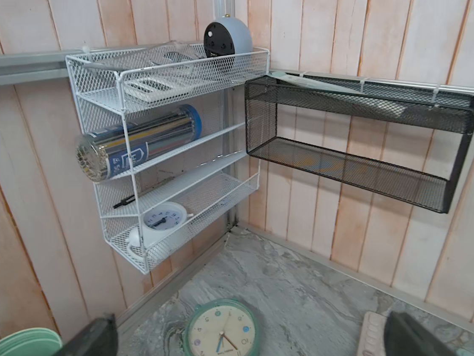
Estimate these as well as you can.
Input: How far must I translate sideways so my jaws align with the green clock @ [222, 343]? Tell me briefly.
Output: Something like 43 millimetres to the left.
Input: Along the approach direction, how far is the green clock @ [222, 343] past the fingertips? Tell me briefly.
Output: Something like 213 millimetres.
Input: Give the vertical distance between the gripper's pointing direction and the green clock @ [222, 343] in the hand-mounted camera view. Tell me briefly.
Output: 343 millimetres down in the tool frame.
